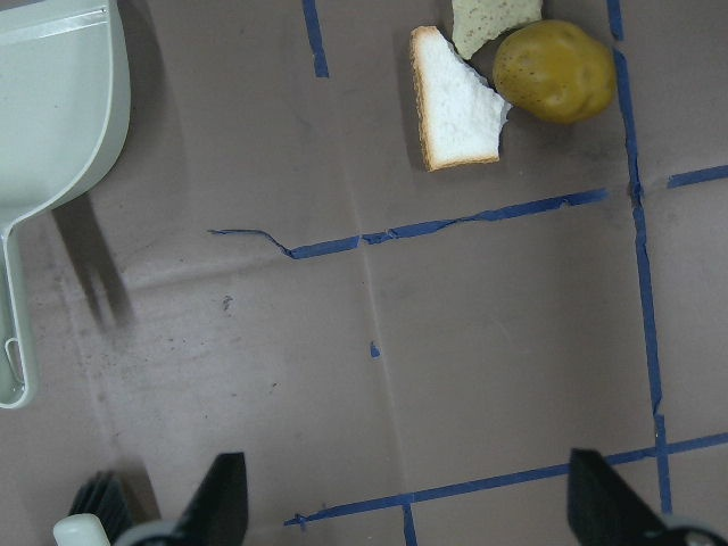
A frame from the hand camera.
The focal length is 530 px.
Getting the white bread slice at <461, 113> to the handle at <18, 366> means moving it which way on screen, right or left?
Left.
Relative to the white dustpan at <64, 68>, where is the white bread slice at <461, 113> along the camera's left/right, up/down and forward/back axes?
0.314 metres right, 0.037 metres down and 0.003 metres back.
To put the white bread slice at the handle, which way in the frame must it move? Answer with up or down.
Down.
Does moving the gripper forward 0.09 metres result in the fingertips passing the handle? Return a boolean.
False
